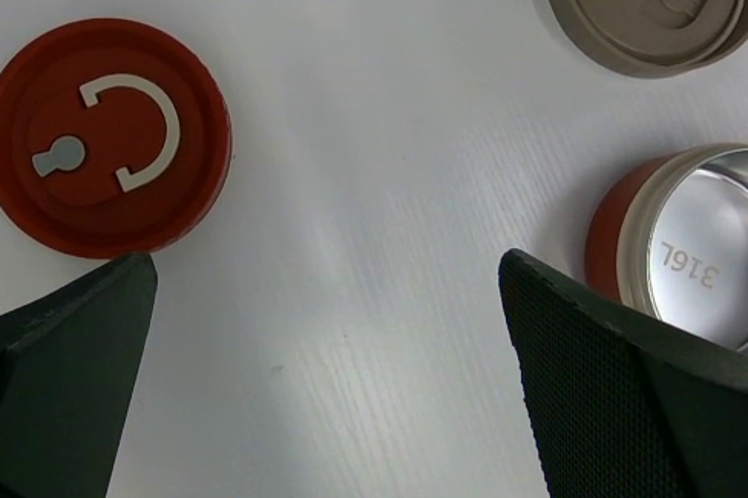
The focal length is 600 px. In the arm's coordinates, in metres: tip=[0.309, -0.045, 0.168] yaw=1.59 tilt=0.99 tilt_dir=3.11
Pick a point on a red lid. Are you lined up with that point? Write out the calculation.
Red lid: pixel (104, 138)
Going straight down, the gripper lands at: (303, 264)
Error right in the picture ≈ -0.094 m
Error up in the picture ≈ 0.059 m
Picture right, in the arm's axes = (cos(yaw), sin(yaw)) = (cos(1.59), sin(1.59)) = (-0.019, 1.000)
Picture up, in the arm's axes = (-sin(yaw), cos(yaw)) = (-1.000, -0.019)
Move = error right × picture right + error up × picture up = -0.094 × (-0.019, 1.000) + 0.059 × (-1.000, -0.019) = (-0.057, -0.095) m
Target = tip + move = (0.309, -0.045) + (-0.057, -0.095) = (0.252, -0.140) m
Length of the move = √((-0.057)² + (-0.095)²) = 0.111 m
Lined up (within 0.02 m)? 0.111 ≥ 0.02, so no
